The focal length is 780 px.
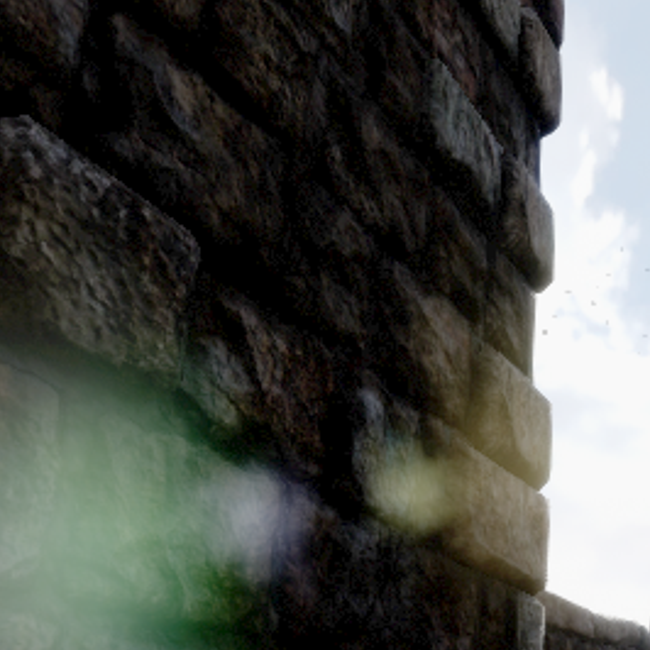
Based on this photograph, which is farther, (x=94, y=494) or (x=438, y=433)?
(x=438, y=433)

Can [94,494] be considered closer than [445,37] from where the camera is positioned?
Yes

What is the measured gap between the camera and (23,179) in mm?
1398

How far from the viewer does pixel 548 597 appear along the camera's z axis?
5.47 meters

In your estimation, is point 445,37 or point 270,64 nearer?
point 270,64

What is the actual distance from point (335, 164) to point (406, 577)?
1.18 m

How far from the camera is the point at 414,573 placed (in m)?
2.21

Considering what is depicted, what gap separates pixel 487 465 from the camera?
2577 mm

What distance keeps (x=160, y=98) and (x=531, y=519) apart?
1889 millimetres

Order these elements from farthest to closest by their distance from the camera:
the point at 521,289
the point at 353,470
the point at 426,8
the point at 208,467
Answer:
1. the point at 521,289
2. the point at 426,8
3. the point at 353,470
4. the point at 208,467

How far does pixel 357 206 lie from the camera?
238 centimetres

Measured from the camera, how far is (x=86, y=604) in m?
1.35

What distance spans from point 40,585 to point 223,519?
46 centimetres

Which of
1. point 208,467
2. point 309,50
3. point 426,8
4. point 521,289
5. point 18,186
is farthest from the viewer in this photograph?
point 521,289

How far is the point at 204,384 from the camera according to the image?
1724 millimetres

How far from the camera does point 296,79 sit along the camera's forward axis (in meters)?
2.27

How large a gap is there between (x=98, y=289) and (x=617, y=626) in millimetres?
6469

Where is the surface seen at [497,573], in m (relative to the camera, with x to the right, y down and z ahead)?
(0.60, 0.85, 2.56)

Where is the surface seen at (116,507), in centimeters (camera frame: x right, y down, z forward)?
(-40, 35, 146)

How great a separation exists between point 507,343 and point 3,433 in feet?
6.95

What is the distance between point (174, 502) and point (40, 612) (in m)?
0.37

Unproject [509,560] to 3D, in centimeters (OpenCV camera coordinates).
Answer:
(64, 82, 258)

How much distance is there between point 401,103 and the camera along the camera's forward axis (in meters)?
2.73
